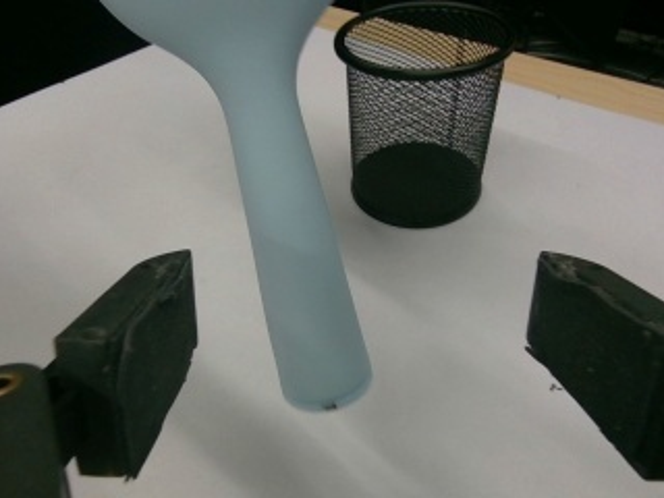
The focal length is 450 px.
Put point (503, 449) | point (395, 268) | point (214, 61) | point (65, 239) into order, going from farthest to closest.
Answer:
point (65, 239), point (395, 268), point (503, 449), point (214, 61)

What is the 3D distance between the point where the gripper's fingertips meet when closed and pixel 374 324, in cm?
11.8

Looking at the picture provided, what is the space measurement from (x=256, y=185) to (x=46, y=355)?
17.9cm

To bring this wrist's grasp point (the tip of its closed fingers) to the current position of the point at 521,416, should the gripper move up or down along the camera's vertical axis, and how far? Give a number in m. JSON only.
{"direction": "down", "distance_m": 0.063}

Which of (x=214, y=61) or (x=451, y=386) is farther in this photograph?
(x=451, y=386)

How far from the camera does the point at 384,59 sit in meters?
0.254

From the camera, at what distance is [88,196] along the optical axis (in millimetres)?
318

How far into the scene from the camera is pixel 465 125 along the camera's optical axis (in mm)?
226

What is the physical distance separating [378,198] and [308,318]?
0.151m

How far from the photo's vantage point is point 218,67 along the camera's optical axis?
11.7 cm

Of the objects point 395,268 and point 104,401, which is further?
point 395,268

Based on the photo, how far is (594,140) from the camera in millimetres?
313

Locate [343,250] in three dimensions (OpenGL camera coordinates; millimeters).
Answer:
(6, -1, -262)

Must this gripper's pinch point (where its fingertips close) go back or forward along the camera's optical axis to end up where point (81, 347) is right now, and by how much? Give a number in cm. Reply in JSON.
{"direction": "back", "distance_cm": 5.4}

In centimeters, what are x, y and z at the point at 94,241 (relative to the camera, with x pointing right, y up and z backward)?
(-15.2, 0.5, -28.4)

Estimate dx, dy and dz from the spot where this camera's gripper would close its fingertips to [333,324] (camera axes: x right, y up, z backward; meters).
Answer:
(-0.006, -0.015, -0.015)

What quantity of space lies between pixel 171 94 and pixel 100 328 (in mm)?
400

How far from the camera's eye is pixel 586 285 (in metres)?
0.075

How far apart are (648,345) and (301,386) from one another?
3.50 inches

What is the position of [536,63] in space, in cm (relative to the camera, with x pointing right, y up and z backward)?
(19.7, 17.9, -43.6)

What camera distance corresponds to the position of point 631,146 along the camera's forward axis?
0.306 meters

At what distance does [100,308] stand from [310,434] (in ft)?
0.474

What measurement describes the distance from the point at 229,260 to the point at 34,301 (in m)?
0.113

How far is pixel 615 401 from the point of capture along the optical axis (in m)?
0.070

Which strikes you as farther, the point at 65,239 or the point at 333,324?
the point at 65,239

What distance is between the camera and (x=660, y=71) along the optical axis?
1564 millimetres

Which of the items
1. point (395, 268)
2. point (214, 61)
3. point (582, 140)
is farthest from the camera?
point (582, 140)
